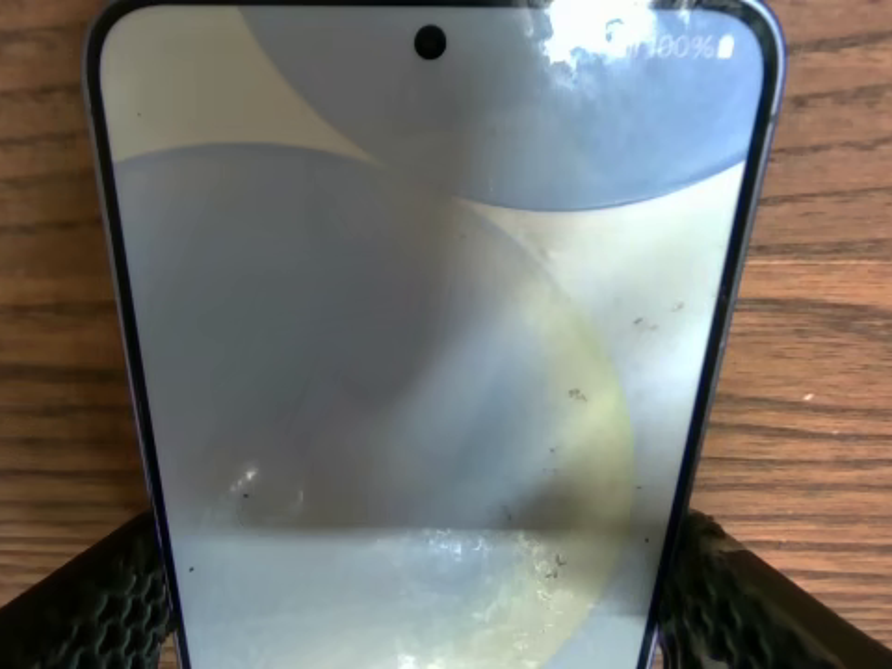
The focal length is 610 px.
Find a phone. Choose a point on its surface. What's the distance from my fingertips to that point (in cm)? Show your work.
Where the fingertips would meet: at (387, 549), depth ≈ 9.5 cm
Phone: at (432, 188), depth ≈ 6.6 cm
Forward = object depth − fingertip depth = 6.6 − 9.5 = -2.9 cm
Right of the fingertips ≈ 0.5 cm
Down from the fingertips ≈ -5.0 cm
Straight-line distance = √(forward² + right² + down²) = √((-2.9)² + 0.5² + (-5.0)²) = 5.8 cm
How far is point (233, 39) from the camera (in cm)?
6.2
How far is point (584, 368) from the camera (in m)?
0.074
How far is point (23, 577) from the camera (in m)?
0.102
